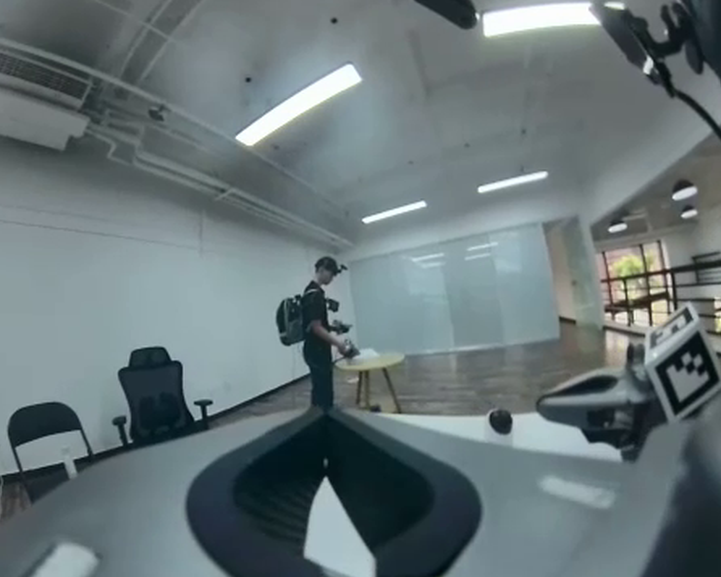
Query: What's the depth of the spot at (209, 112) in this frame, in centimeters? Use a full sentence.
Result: The range from the camera to the spot at (209, 112) is 190.1 centimeters.
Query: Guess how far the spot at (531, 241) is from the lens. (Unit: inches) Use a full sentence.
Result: From the lens, the spot at (531, 241) is about 161.2 inches away.
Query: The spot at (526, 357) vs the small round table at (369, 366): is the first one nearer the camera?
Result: no
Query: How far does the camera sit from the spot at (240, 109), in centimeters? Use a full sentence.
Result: The z-distance from the camera to the spot at (240, 109) is 201.8 centimeters.
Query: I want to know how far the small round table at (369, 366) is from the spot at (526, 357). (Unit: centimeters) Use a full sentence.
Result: Between the small round table at (369, 366) and the spot at (526, 357), the distance is 287.2 centimeters.
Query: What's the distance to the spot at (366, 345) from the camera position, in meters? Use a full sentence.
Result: The camera sees the spot at (366, 345) at a depth of 5.057 meters.
